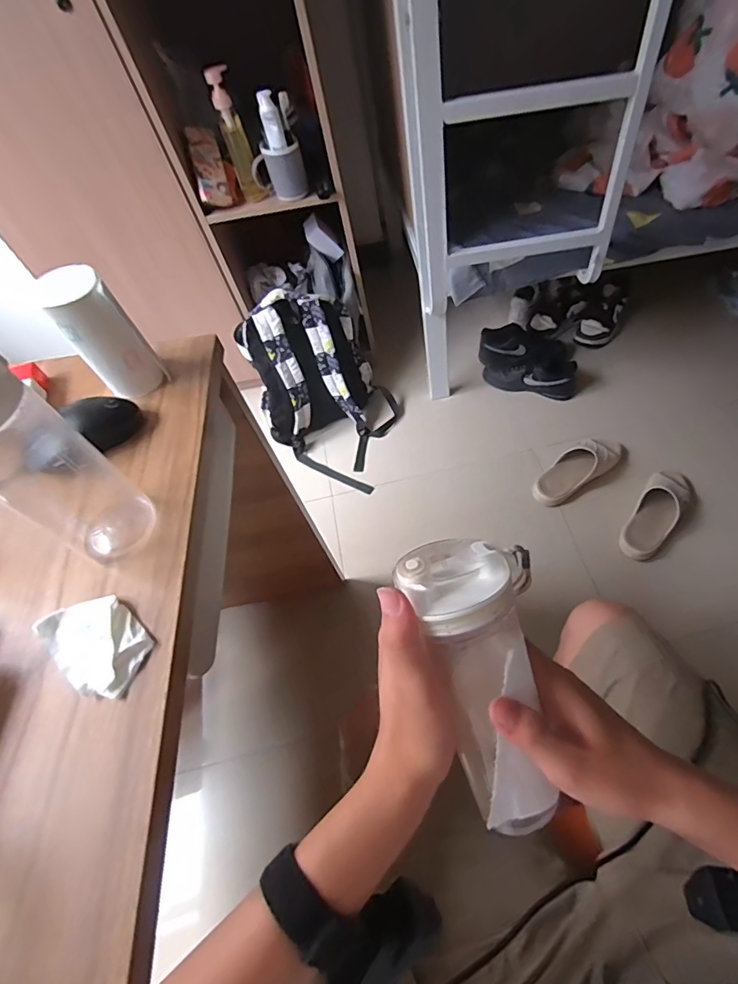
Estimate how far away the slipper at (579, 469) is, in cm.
127.5
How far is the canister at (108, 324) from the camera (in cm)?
48.3
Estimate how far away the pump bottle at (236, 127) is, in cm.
105.4
